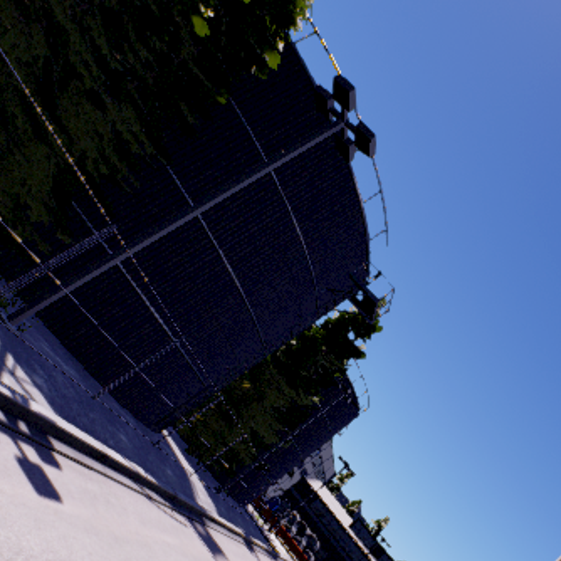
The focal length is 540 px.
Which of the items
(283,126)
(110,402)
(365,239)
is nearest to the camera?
(110,402)

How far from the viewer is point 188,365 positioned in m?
22.0

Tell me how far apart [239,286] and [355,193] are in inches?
237

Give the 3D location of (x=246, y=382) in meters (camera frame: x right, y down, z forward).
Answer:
(-2.04, 6.54, 34.25)

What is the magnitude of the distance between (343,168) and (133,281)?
8902 millimetres

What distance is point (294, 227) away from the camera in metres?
21.6

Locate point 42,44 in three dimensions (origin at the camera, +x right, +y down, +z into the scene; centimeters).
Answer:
(-453, -451, 1257)

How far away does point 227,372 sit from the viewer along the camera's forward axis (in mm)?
23459

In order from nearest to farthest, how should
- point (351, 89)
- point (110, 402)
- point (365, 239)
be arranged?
1. point (351, 89)
2. point (110, 402)
3. point (365, 239)

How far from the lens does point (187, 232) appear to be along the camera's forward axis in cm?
1982

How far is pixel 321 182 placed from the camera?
21.5 metres

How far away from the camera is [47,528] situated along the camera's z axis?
22.6ft

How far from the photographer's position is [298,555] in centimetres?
6266

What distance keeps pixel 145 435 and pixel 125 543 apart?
12.0 metres

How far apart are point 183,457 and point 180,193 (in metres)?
15.0

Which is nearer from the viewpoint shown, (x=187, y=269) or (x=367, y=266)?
(x=187, y=269)

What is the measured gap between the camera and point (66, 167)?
15604 mm

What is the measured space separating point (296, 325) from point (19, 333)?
12806 millimetres

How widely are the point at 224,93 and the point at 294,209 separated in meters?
5.38

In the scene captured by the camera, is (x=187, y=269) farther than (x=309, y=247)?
No

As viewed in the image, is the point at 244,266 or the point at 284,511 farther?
the point at 284,511

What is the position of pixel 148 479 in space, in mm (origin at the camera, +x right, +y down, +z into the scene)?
(-3316, 5127, 13799)

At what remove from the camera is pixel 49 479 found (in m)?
8.33
